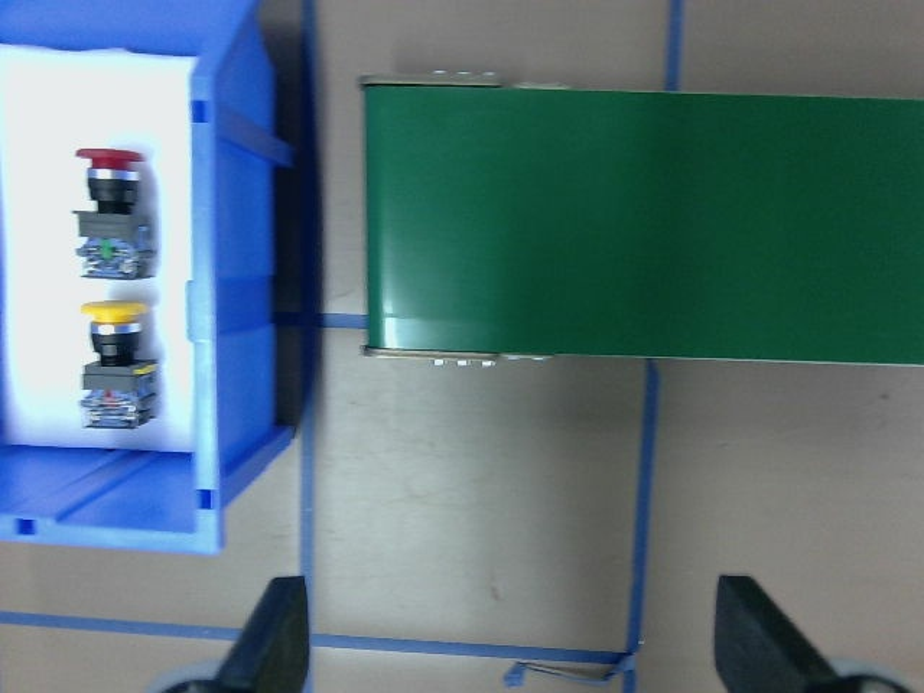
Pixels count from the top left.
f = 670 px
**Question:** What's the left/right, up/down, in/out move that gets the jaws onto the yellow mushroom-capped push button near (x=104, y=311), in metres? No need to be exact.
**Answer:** left: 0.23 m, then up: 0.05 m, then forward: 0.25 m

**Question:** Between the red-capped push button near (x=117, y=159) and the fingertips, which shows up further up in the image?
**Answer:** the red-capped push button near (x=117, y=159)

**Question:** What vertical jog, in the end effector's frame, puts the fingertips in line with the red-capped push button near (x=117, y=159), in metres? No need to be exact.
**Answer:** up: 0.14 m

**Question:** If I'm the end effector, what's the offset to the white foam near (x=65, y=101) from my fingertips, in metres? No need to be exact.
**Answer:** left: 0.27 m, then up: 0.18 m, then forward: 0.28 m

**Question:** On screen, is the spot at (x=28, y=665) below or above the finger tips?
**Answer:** below

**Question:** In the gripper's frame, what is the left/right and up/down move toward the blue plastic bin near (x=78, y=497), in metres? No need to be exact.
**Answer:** left: 0.23 m, then down: 0.05 m

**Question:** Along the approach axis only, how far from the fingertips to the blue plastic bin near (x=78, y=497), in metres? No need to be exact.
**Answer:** 0.20 m

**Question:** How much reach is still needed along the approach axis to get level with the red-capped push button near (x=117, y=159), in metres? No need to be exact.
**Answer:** 0.25 m

